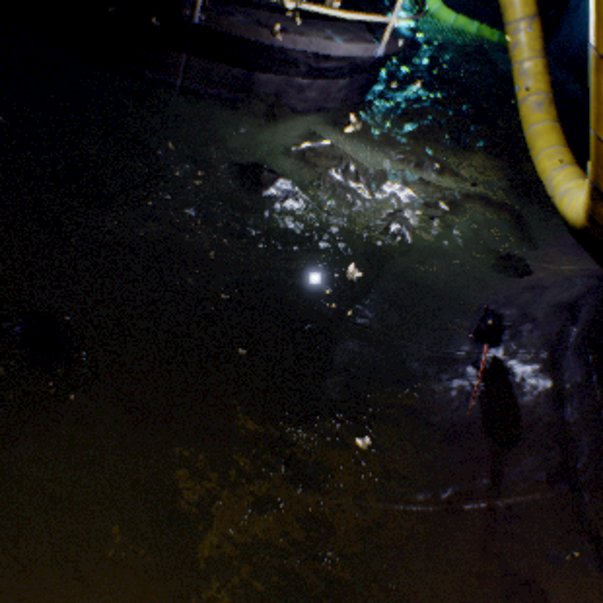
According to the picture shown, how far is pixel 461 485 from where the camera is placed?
3.00 meters

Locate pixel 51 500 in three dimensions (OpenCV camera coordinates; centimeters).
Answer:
(-100, 80, 261)

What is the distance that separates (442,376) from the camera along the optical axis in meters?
3.65

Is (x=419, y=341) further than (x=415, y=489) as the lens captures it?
Yes

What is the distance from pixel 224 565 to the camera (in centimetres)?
263

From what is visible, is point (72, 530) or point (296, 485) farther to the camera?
point (296, 485)

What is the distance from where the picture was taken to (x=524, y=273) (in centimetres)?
484

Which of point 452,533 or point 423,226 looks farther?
point 423,226

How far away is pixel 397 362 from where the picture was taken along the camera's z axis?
3.69m

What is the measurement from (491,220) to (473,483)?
10.4ft

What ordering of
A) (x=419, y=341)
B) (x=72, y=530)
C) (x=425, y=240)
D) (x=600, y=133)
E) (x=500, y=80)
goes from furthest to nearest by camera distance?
(x=500, y=80)
(x=425, y=240)
(x=419, y=341)
(x=600, y=133)
(x=72, y=530)

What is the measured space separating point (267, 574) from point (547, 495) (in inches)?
51.8

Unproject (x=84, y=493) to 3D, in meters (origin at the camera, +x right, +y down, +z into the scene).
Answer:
(-0.89, 0.79, 2.68)

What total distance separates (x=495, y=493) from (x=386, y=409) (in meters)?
0.70

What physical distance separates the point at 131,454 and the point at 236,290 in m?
1.38

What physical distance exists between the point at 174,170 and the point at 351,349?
2.03 metres

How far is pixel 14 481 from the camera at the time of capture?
2.63m

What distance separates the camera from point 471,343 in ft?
12.8

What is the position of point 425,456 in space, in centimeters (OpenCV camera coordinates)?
(63, 77, 315)

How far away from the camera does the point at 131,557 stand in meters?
2.54

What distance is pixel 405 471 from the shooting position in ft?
10.0

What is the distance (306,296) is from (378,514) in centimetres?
168

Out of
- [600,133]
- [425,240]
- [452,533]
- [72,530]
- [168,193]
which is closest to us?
[72,530]
